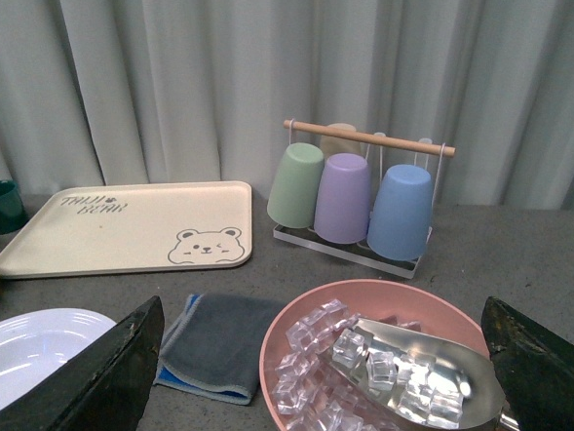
I want the depth gap: how far behind the metal scoop at <419, 371> is point <341, 225> in centimetres? Just the number. -> 20.3
Depth reading at point <169, 170> in centimetres? Just the number. -> 75.9
I need the actual distance from point <205, 179> to the metal scoop at <419, 371>, not the on-screen one. I need it in centimetres. Just the number. -> 58.3
For this image, determine the depth of point <347, 222>. I need it in centimetres. Just the number. -> 51.5
Based on this photo, what's the distance between point <149, 413> and point <347, 222> in centimetres? Just the number. -> 31.6
Looking at this photo, would you say point <205, 179> is nearer to the camera than point <267, 341>? -> nope
Need depth of point <403, 130> from the camera. I need it in centimetres. Just the number. -> 72.1
From this vantage point, how far off is point <149, 413> in centimetres? Just the number. -> 37.7
